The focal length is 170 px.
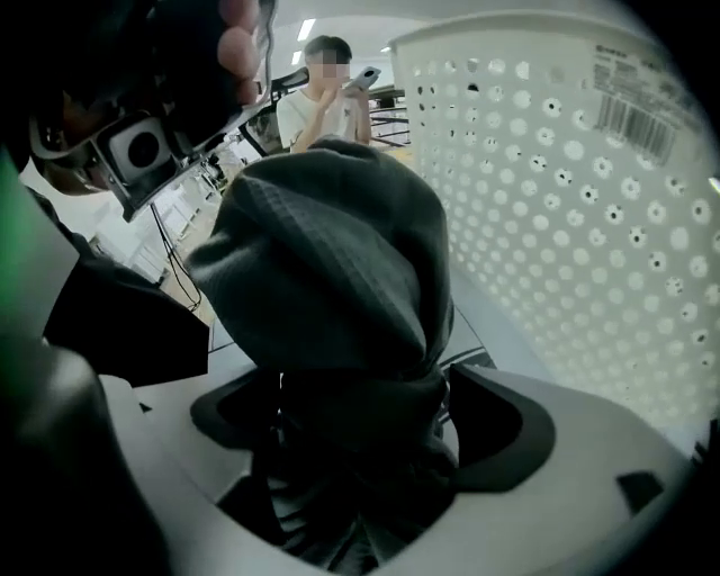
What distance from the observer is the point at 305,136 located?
0.571 m

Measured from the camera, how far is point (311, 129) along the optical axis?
55.7 centimetres

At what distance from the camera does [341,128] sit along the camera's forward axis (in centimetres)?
63.9

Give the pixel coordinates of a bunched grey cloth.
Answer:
(326, 270)
